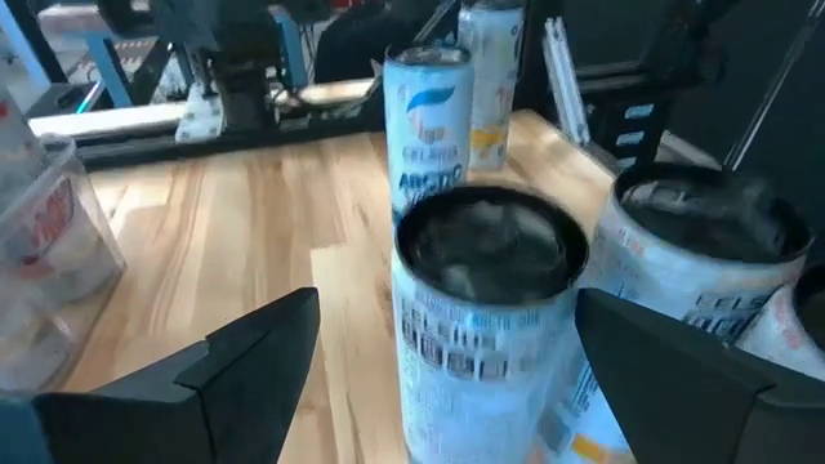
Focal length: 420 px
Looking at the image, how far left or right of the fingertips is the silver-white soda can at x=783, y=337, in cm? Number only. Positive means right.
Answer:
7.3
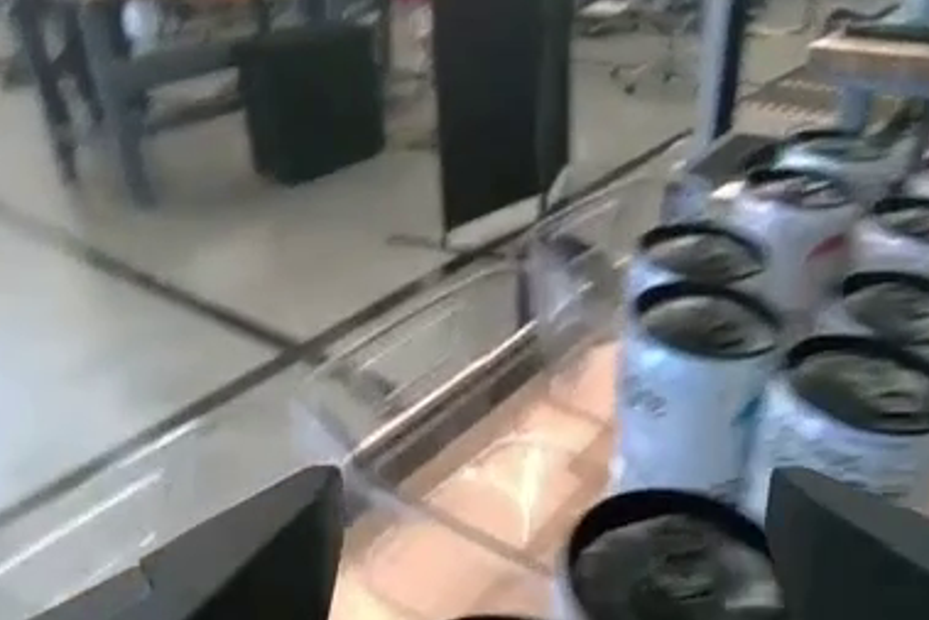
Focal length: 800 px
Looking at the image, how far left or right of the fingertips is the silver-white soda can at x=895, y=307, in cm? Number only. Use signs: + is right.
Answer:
12.9
